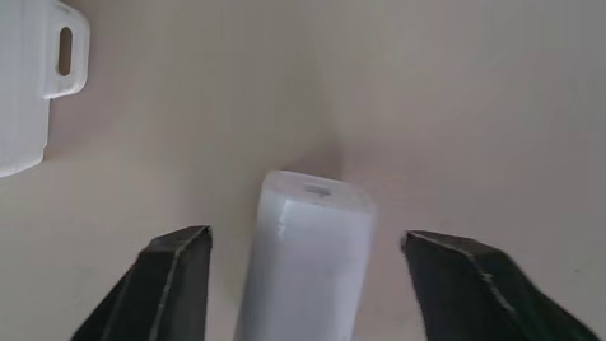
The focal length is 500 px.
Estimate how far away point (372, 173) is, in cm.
13.3
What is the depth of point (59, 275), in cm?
14.3
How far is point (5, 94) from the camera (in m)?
0.11
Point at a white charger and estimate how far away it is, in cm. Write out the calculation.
Pixel: (299, 298)
Opposite edges: (240, 304), (353, 326)
Apparent size = √((353 - 240)² + (326 - 304)²) = 115 px
Physical size ≈ 2.4 cm
Depth = focal length × physical size / apparent size = 500 × 2.4 / 115 = 10.4 cm
